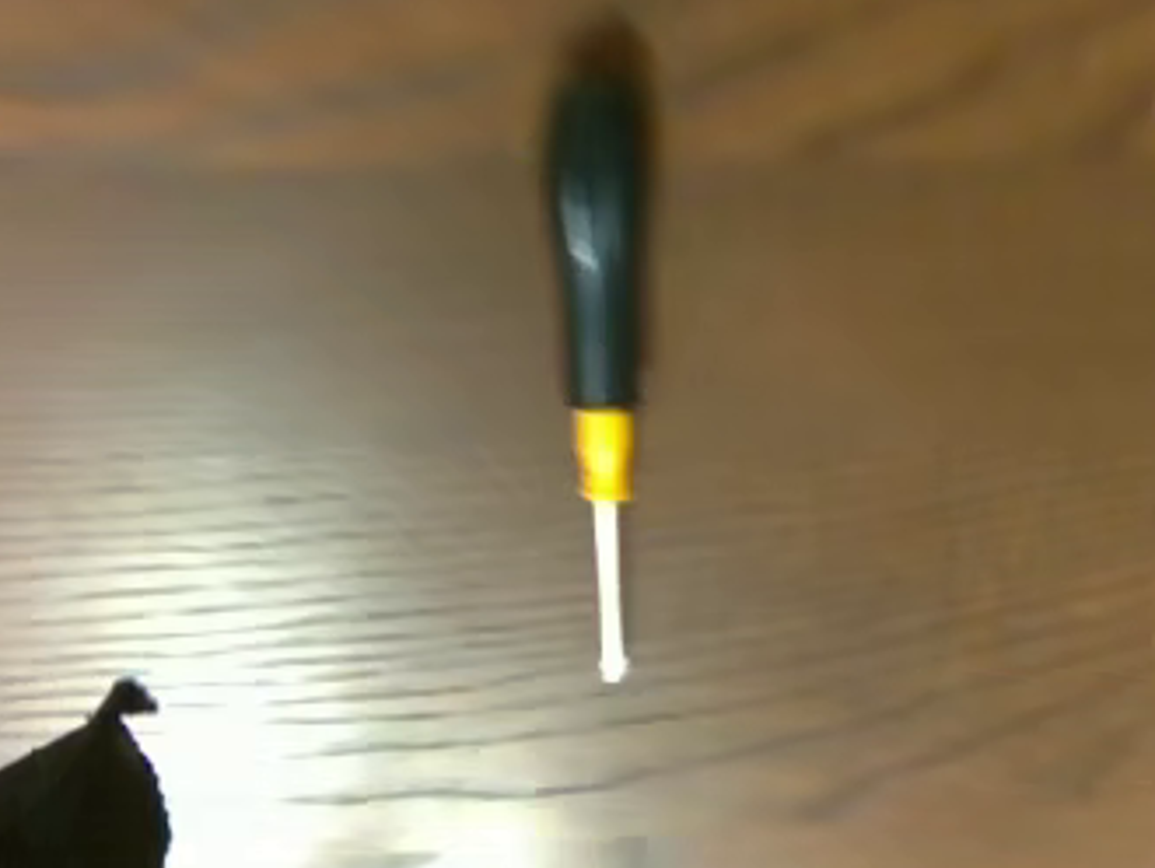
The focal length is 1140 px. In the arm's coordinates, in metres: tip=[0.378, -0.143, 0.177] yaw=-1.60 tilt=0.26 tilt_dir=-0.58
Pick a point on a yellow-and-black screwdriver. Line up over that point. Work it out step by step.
Yellow-and-black screwdriver: at (600, 117)
Spot straight below the gripper: (592, 398)
Offset right in the picture ≈ 0.002 m
Offset up in the picture ≈ 0.062 m
Picture right, in the arm's axes = (cos(yaw), sin(yaw)) = (cos(-1.60), sin(-1.60)) = (-0.029, -1.000)
Picture up, in the arm's axes = (-sin(yaw), cos(yaw)) = (1.000, -0.029)
Move = offset right * picture right + offset up * picture up = 0.002 * (-0.029, -1.000) + 0.062 * (1.000, -0.029) = (0.062, -0.004) m
Goal = tip + move = (0.378, -0.143) + (0.062, -0.004) = (0.440, -0.147) m
Distance to move = sqrt(0.062^2 + (-0.004)^2) = 0.062 m
Lined up before moving (within 0.02 m)? 0.062 >= 0.02, so no
